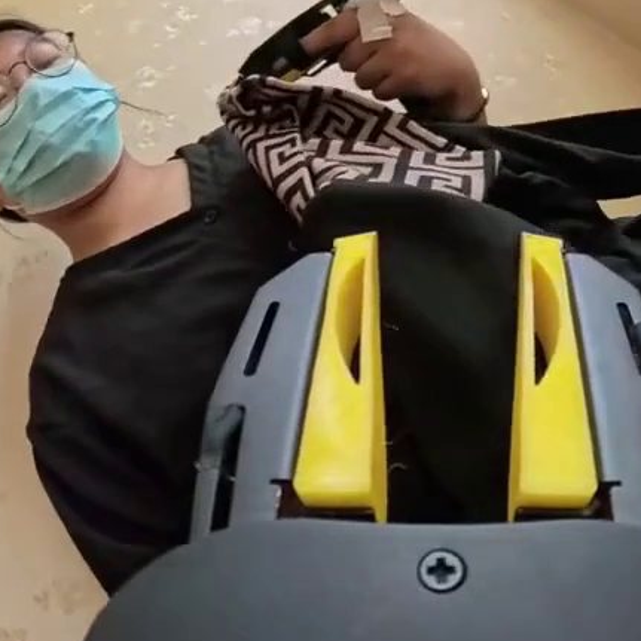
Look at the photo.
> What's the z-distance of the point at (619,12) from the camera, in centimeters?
96.3 centimeters.
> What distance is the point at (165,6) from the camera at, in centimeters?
85.1 centimeters.
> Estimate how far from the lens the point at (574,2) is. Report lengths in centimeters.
104.4 centimeters.
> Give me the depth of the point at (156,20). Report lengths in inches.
32.7 inches.
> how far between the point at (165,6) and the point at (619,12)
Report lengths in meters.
1.563 meters.
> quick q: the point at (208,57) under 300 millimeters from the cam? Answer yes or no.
No.
